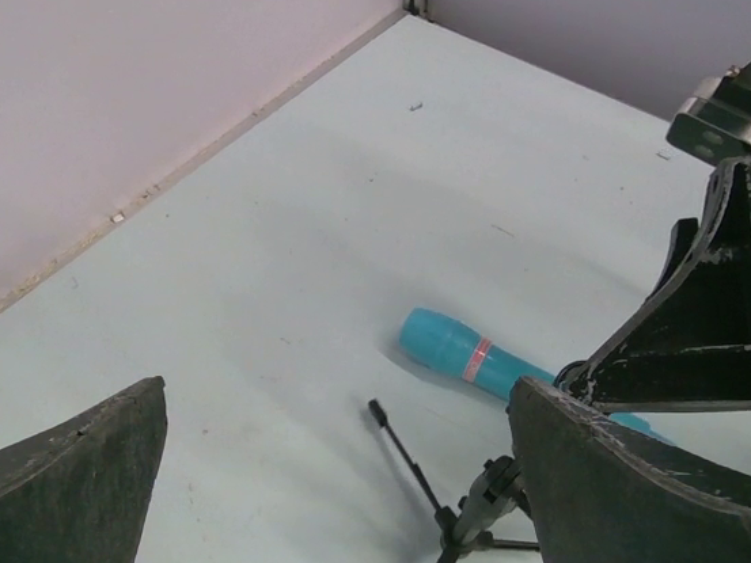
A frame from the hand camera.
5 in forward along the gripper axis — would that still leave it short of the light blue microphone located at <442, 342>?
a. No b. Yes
b. Yes
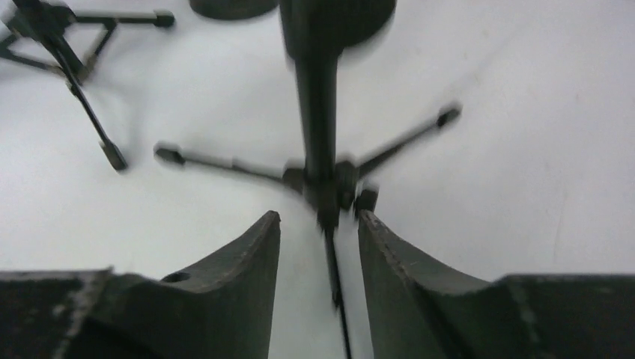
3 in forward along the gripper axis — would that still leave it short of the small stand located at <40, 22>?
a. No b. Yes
b. Yes
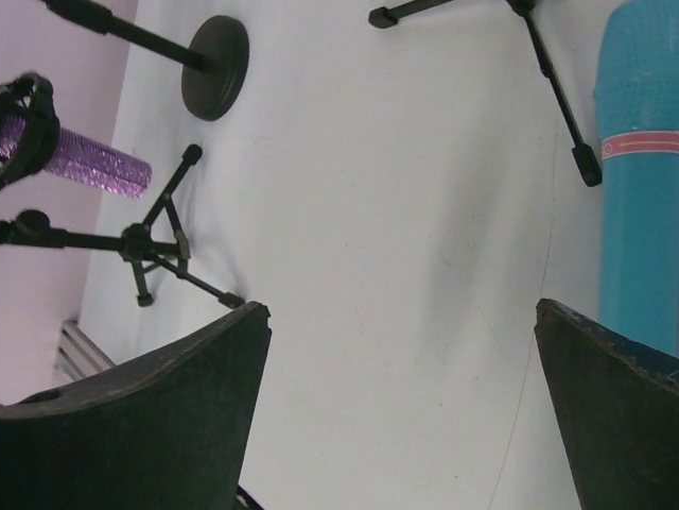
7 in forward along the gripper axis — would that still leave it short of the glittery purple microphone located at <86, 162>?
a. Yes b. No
a. Yes
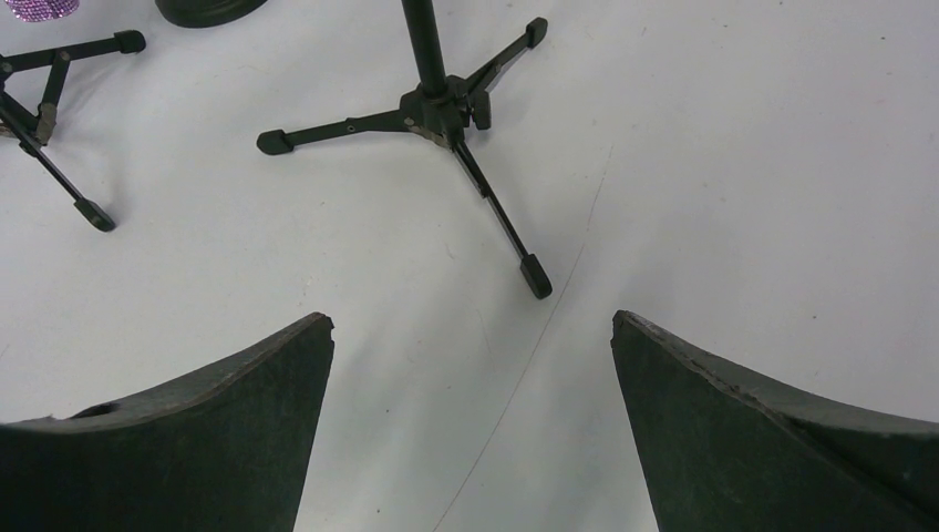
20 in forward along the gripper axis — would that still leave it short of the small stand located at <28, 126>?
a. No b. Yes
a. No
